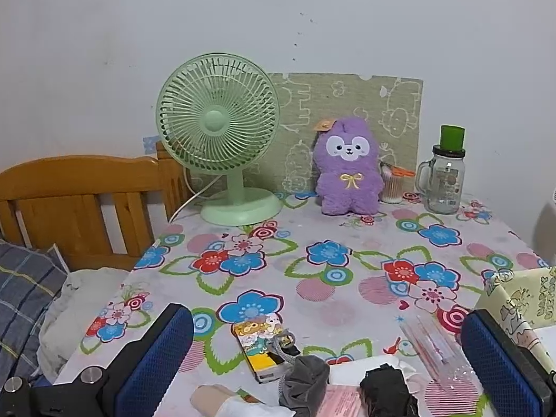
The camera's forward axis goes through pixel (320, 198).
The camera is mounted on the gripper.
Compute the position of the purple plush relative to the camera in cm. Axis convention: x right, y down, z forward.
(4.9, -6.4, 65.0)
Tell me the coordinates of the gray pouch in the camera's frame of reference, where the axes are x right, y down, z forward, in cm.
(-1.9, 13.9, 24.0)
Determine the vector, in cm, from the camera's origin to the green fan, with components along x right, y down, z forward.
(-17.4, -17.9, 48.4)
